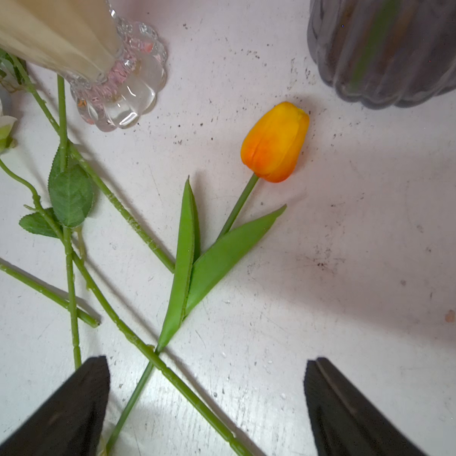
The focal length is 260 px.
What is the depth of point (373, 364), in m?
0.150
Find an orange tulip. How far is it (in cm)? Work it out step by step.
Position in the image: (275, 142)
Edges: (253, 126), (299, 155)
Size in the image = sqrt((299 - 253)^2 + (155 - 126)^2) = 54 px
Real size: about 3.2 cm
Depth = focal length * real size / size in the image = 260 * 3.2 / 54 = 15.4 cm
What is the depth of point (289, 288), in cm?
16.9
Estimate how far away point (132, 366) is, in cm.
19.7
